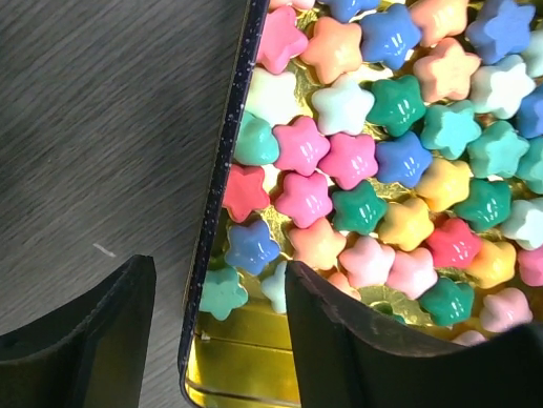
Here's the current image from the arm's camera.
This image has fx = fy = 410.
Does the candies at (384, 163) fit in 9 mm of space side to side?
No.
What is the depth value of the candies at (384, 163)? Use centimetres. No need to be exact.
17 cm.
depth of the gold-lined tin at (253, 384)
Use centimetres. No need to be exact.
16 cm.
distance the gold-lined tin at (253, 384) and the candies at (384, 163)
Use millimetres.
103 mm.
